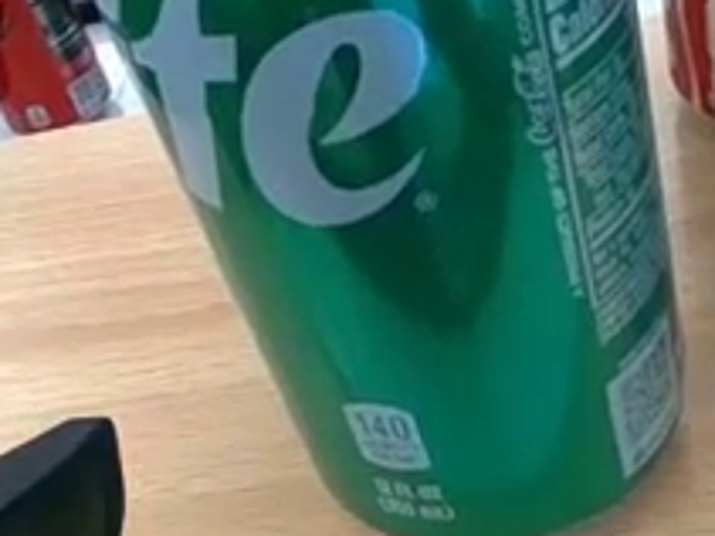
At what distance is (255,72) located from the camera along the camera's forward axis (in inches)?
4.78

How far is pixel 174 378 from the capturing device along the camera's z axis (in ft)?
0.75

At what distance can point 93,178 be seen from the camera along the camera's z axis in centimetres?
30.5

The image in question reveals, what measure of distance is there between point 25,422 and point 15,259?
0.06m

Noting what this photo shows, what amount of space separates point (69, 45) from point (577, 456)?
54.2cm

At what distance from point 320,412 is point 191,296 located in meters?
0.10

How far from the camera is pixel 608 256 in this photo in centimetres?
14.2

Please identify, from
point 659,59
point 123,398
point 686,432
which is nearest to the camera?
point 686,432

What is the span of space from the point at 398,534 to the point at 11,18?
515 mm

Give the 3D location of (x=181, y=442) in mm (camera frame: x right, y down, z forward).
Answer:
(-34, 34, 215)

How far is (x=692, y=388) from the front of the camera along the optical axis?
0.19m

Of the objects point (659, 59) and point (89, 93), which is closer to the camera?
point (659, 59)

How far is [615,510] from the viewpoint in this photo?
173mm

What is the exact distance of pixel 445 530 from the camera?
169 mm

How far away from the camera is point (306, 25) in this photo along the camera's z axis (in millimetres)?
116

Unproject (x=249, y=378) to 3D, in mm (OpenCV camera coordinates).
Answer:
(-22, 22, 224)

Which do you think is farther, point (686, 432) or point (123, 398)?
point (123, 398)

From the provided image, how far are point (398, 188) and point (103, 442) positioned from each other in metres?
0.05

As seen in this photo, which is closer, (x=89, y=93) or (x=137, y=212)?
(x=137, y=212)

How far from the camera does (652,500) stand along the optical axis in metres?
0.17

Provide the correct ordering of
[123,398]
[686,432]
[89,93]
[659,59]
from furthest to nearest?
[89,93]
[659,59]
[123,398]
[686,432]

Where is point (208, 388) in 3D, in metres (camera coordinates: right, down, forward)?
(-0.030, 0.024, 0.224)

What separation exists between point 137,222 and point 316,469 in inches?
4.74
